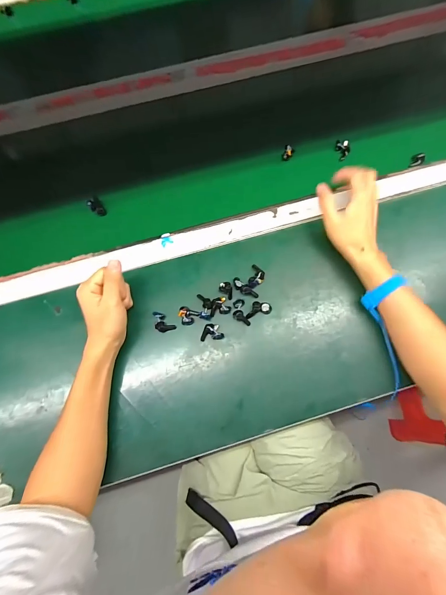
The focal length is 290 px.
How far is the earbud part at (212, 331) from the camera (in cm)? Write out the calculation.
Edges: (201, 335), (224, 335)
Real size ≈ 3.6 cm
Apparent size = 224 - 201 = 23 px
Distance from the camera = focal length * real size / apparent size = 290 * 3.6 / 23 = 45.4 cm
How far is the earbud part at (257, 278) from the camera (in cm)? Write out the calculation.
Edges: (257, 266), (252, 288)
Real size ≈ 3.7 cm
Apparent size = sqrt((257 - 252)^2 + (288 - 266)^2) = 23 px
Distance from the camera = focal length * real size / apparent size = 290 * 3.7 / 23 = 46.7 cm
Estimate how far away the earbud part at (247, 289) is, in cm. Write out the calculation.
Edges: (233, 279), (257, 298)
Real size ≈ 4.8 cm
Apparent size = sqrt((257 - 233)^2 + (298 - 279)^2) = 31 px
Distance from the camera = focal length * real size / apparent size = 290 * 4.8 / 31 = 44.9 cm
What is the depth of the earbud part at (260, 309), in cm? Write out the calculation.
Edges: (246, 315), (272, 309)
Real size ≈ 4.2 cm
Apparent size = sqrt((272 - 246)^2 + (315 - 309)^2) = 27 px
Distance from the camera = focal length * real size / apparent size = 290 * 4.2 / 27 = 45.1 cm
